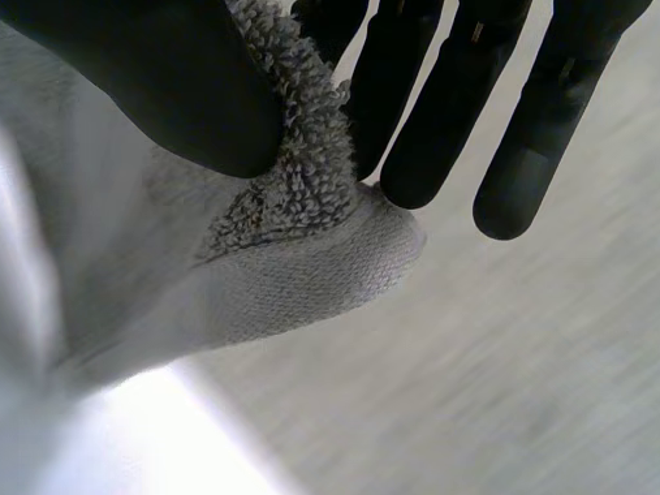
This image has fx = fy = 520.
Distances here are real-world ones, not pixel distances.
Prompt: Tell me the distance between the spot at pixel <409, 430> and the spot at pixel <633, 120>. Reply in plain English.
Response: It comes to 41.1 centimeters.

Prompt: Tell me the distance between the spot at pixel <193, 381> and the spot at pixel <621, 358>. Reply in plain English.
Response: It comes to 46.7 centimeters.

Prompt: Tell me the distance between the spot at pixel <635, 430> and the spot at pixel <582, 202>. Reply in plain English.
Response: It comes to 26.0 centimeters.

